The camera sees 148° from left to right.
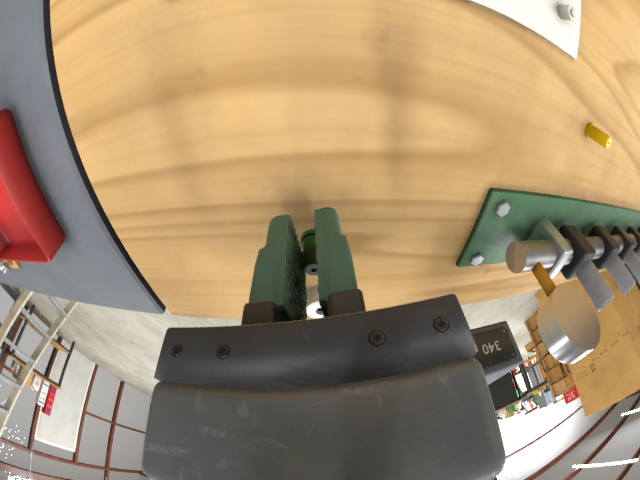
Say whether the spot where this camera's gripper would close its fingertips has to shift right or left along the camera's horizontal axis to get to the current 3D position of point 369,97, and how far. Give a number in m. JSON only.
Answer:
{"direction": "right", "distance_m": 0.031}

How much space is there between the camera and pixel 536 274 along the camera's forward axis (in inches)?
5.31

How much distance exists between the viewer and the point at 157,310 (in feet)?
0.777

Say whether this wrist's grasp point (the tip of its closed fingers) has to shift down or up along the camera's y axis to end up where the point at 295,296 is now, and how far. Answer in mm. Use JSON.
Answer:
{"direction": "down", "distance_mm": 24}

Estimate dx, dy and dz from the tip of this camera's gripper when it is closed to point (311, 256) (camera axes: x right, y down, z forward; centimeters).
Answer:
(0.1, 0.9, -0.4)

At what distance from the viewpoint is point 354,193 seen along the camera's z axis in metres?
0.149

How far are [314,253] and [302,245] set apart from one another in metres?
0.018

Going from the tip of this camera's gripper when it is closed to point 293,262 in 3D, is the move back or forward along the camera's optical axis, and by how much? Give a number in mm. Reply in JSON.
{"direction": "back", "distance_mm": 23}

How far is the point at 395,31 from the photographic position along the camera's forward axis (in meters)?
0.085

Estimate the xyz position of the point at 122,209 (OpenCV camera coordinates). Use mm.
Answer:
(-149, -23, 144)

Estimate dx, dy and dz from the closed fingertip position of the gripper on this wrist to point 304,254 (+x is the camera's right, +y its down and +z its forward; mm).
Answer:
(-3, 8, 0)

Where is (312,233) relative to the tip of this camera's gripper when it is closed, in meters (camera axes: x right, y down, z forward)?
(0.001, -0.003, 0.008)

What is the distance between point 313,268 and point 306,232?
0.022 meters

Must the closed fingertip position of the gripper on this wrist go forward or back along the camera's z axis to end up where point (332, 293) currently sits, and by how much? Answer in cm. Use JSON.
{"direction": "back", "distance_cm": 5.3}

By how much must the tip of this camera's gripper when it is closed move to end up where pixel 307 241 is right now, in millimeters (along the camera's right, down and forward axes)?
(-1, 1, 6)

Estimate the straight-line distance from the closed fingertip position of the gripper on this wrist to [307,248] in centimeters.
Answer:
0.5

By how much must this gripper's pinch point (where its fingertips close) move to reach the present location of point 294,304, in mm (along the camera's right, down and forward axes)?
(-4, 26, -37)

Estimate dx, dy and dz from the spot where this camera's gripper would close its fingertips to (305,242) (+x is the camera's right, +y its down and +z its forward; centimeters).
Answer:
(-0.3, 0.2, 0.6)

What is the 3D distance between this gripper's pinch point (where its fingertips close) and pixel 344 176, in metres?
0.043
